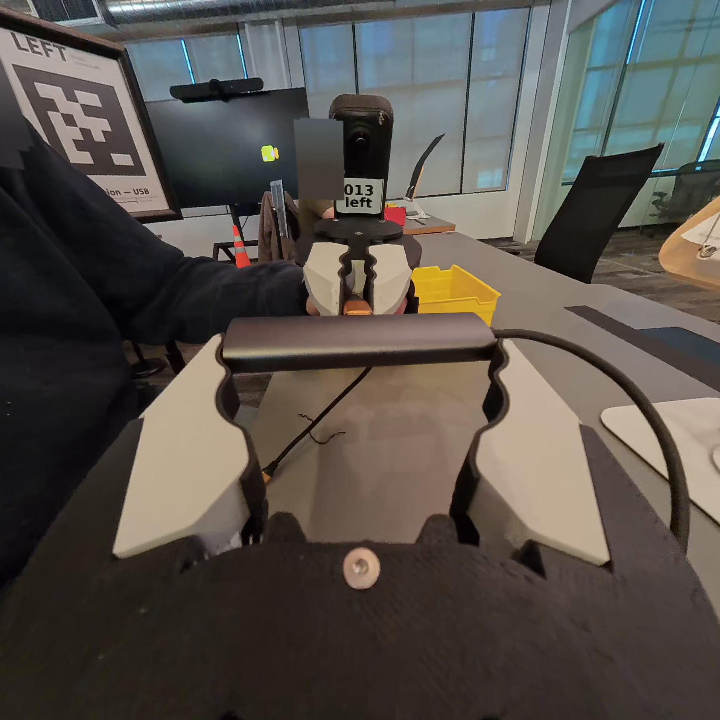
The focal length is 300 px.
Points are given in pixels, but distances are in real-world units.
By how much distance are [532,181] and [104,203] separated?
5484mm

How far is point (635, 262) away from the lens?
3.32 meters

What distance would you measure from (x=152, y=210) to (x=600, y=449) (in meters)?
0.88

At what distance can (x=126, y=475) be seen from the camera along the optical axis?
6.8cm

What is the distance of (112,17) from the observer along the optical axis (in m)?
3.18

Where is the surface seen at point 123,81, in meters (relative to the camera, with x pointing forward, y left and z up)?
(0.603, 0.471, 0.554)

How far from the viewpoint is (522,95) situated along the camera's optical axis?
4146mm

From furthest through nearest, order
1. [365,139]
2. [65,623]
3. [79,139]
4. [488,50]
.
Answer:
[488,50]
[79,139]
[365,139]
[65,623]

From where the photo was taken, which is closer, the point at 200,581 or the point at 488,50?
the point at 200,581

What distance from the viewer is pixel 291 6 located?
3.27 meters

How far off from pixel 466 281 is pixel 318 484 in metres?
0.43

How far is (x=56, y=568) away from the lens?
0.172 ft

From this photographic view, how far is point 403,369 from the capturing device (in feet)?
1.55

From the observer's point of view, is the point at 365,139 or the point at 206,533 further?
the point at 365,139

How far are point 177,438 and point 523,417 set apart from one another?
9.2cm

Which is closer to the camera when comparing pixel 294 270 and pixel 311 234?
pixel 311 234

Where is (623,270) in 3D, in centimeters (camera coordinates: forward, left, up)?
(312.7, -270.9, 92.2)

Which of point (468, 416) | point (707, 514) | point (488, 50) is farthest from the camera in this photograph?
point (488, 50)

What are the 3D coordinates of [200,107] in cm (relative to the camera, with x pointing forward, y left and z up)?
(303.4, 160.4, 253.3)

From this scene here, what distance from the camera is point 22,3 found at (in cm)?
308.9

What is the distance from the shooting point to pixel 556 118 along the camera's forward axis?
13.451 ft

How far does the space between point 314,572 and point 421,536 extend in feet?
0.07

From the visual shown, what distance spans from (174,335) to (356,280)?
326 millimetres
